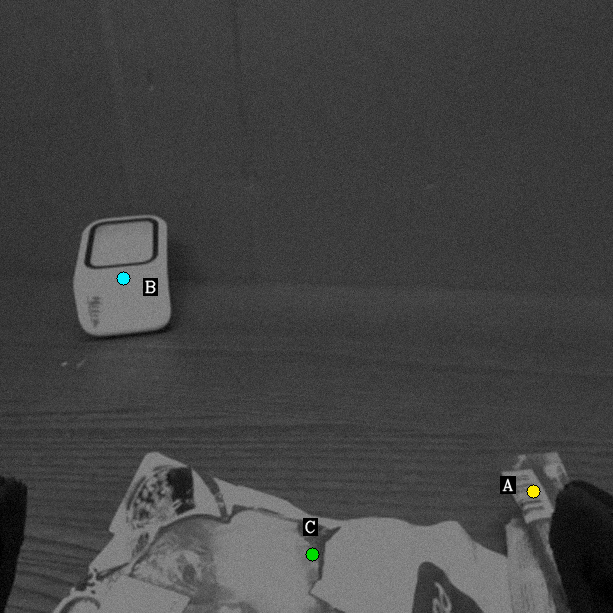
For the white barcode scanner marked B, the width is 90 mm.
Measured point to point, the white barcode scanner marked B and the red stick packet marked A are 392 mm apart.
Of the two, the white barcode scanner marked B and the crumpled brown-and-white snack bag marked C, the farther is the white barcode scanner.
